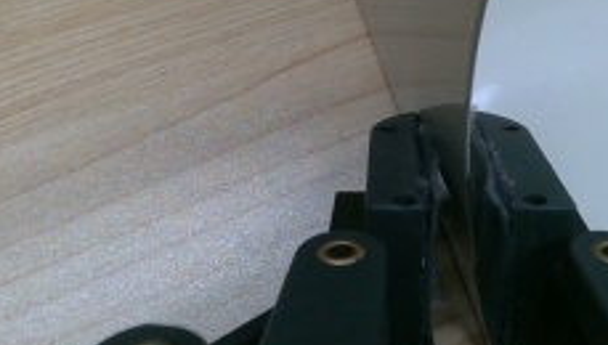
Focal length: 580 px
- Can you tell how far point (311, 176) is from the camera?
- 11.7 cm.
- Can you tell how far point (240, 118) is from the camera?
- 12.4 cm.
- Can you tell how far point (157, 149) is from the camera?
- 12.1 cm.
